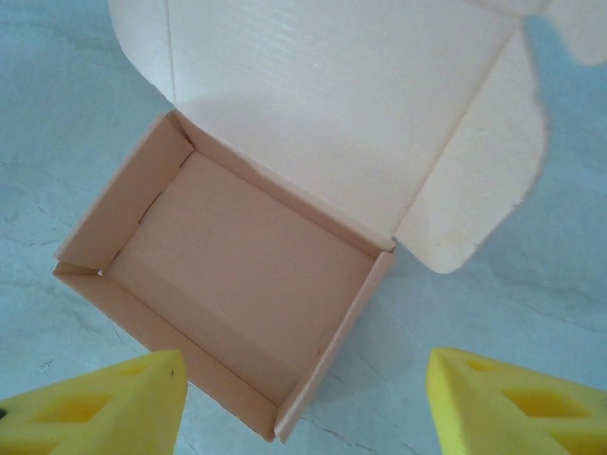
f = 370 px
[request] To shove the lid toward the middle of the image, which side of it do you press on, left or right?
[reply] right
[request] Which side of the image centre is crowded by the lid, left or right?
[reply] right
